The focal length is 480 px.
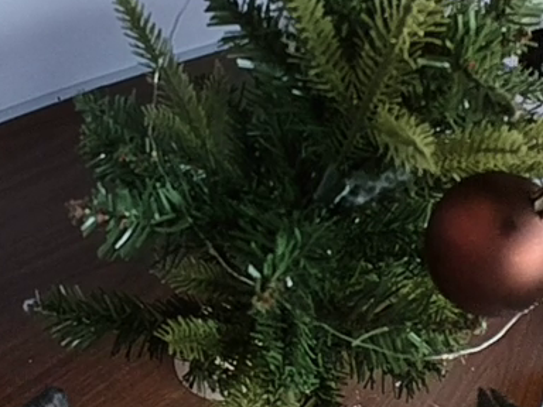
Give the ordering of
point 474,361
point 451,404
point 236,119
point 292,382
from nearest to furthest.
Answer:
point 292,382
point 236,119
point 451,404
point 474,361

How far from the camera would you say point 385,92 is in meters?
0.159

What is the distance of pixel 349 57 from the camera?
0.158 metres

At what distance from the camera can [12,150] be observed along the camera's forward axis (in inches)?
19.07

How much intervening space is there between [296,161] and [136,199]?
0.114 m

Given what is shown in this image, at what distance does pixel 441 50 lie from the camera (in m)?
0.134

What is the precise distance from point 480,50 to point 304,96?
0.087 meters

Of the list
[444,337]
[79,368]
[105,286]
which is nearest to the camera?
[444,337]

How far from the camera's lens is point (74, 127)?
1.765ft

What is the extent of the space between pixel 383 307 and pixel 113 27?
0.552 metres

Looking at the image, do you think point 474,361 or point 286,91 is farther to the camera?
point 474,361

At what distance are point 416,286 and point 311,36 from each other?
0.332ft

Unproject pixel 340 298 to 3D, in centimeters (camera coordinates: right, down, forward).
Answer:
(2.9, 4.0, 19.8)

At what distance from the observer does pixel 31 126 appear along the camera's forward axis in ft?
1.694

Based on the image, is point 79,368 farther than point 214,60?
No

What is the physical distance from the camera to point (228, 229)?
20.7cm

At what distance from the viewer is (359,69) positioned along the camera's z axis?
159 mm

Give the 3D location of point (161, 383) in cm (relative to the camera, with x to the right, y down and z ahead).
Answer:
(-9.5, 15.8, 38.9)

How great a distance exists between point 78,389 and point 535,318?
0.588 metres

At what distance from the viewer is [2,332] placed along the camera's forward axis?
14.22 inches

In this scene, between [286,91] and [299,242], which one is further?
[286,91]

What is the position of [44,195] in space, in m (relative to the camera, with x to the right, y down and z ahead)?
(-0.240, -0.006, 0.465)

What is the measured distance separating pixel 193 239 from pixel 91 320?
77 millimetres
